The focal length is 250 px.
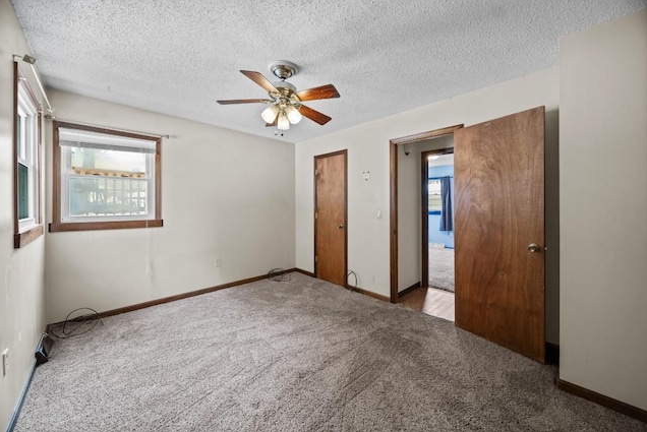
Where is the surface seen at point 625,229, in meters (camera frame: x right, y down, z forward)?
(1.79, 0.08, 1.50)

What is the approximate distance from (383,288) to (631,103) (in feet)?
8.77

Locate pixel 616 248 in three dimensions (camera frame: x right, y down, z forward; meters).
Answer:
(1.77, 0.20, 1.53)

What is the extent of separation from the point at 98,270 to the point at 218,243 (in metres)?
1.32

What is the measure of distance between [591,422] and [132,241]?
13.7ft

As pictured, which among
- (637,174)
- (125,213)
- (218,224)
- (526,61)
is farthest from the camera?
(218,224)

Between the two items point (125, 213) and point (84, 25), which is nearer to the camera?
point (84, 25)

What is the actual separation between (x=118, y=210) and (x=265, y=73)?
2.37 meters

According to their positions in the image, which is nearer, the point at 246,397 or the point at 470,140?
the point at 246,397

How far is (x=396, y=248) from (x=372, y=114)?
173 cm

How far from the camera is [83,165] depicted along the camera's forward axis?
275 centimetres

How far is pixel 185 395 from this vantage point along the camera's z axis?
1.65 m

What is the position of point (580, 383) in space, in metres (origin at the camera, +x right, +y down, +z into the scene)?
(1.67, 1.09, 1.65)

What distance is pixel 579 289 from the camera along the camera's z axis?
1658 mm

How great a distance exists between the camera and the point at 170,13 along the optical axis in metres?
1.53

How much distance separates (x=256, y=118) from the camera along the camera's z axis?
129 inches

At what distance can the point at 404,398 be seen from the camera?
162 centimetres

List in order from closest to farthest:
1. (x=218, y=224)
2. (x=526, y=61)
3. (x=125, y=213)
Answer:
1. (x=526, y=61)
2. (x=125, y=213)
3. (x=218, y=224)

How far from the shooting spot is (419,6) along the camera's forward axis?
58.0 inches

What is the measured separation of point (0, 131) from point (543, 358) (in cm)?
382

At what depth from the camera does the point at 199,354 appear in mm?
2119

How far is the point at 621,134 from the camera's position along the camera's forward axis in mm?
1500

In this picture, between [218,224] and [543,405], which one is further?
[218,224]
